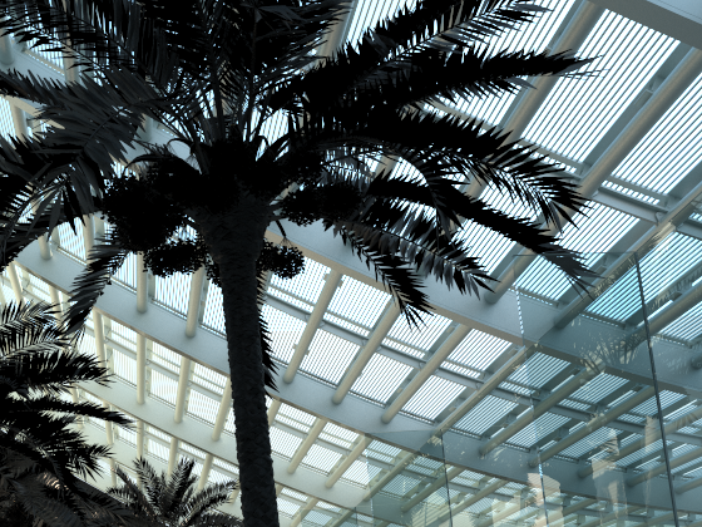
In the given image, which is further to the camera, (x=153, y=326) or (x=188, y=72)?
(x=153, y=326)

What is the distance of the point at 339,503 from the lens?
25.1 metres

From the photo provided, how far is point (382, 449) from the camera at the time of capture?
22.6 ft

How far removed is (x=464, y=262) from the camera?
31.4 ft

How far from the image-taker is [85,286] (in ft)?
30.7

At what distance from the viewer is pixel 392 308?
15.3 metres

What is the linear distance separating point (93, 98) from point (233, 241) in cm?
171

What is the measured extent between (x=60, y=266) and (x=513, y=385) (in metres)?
15.2

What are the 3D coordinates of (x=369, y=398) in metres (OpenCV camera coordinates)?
(0.34, 2.43, 19.91)

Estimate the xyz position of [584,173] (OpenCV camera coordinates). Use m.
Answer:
(2.37, -0.87, 11.64)

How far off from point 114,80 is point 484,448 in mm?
2971

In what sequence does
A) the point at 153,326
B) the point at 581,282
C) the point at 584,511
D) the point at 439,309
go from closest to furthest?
the point at 584,511, the point at 581,282, the point at 439,309, the point at 153,326

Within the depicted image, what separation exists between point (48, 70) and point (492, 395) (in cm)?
986

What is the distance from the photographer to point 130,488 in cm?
2544

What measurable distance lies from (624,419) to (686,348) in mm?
354

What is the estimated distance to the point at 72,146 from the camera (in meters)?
6.07

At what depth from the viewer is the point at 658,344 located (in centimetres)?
423

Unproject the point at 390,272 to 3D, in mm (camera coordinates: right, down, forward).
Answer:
(335, 92, 9541)

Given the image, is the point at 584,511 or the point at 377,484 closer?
the point at 584,511

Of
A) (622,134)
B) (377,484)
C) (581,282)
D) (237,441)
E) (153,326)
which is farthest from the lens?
(153,326)

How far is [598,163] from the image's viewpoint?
1101 cm

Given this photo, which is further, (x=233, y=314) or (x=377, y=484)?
(x=233, y=314)

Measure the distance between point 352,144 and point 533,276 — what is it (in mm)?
4078
